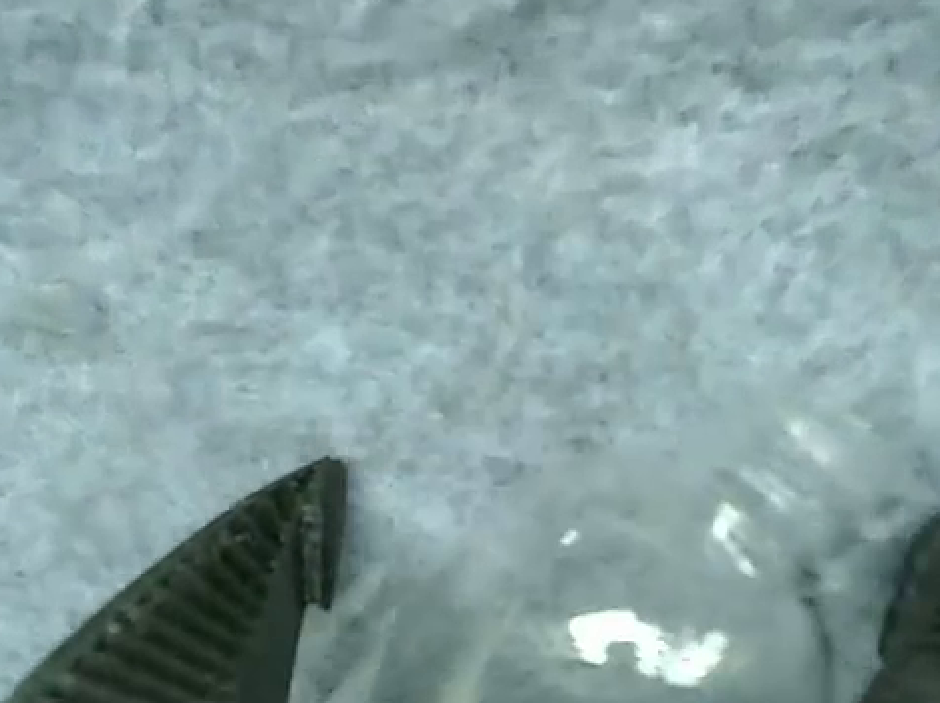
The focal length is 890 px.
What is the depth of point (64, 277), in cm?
11.3
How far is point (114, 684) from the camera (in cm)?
8.5
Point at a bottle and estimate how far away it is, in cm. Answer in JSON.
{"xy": [634, 658], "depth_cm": 11.3}
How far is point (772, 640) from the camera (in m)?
0.108
